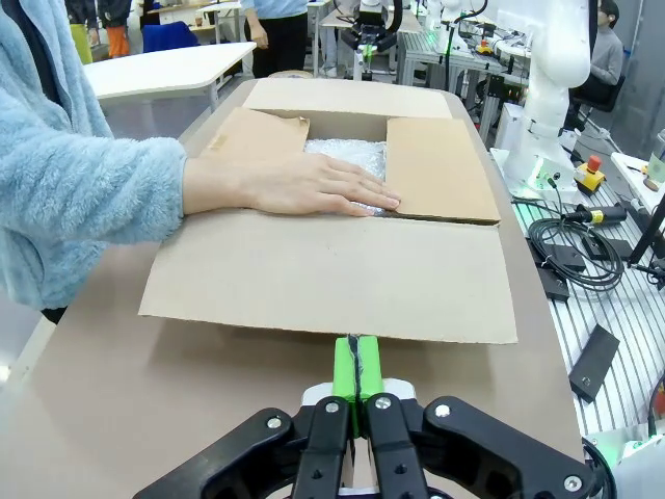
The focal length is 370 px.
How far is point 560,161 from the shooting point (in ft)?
2.66

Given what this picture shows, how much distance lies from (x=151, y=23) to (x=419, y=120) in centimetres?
419.4

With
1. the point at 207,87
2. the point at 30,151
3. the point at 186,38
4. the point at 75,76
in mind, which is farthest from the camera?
the point at 186,38

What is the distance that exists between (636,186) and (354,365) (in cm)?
112.2

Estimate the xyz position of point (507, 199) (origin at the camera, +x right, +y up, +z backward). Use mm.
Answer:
(283, 113, -576)

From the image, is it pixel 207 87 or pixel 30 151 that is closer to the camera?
pixel 30 151

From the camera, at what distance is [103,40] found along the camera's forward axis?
312.3 cm

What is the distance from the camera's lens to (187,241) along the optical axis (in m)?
0.34

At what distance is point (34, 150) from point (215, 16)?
136.76 inches

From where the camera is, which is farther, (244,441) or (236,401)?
(236,401)

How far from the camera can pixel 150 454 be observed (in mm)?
282

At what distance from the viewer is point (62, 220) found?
11.76 inches

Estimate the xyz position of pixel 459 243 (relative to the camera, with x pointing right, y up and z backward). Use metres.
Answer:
(0.116, 0.022, -0.345)

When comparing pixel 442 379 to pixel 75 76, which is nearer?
pixel 442 379

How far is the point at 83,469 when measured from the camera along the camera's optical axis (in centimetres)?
25.9

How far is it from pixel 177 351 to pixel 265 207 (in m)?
0.18

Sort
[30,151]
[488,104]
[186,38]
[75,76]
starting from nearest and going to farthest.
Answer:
[30,151] < [75,76] < [488,104] < [186,38]

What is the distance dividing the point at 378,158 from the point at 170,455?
18.25 inches

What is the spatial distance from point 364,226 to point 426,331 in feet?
0.39

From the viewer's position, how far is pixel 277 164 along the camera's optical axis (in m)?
0.37

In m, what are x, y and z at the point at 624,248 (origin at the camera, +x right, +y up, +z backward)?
(0.669, 0.042, -0.696)

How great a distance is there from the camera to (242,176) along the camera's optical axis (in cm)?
35.4

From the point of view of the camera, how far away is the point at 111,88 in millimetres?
1036
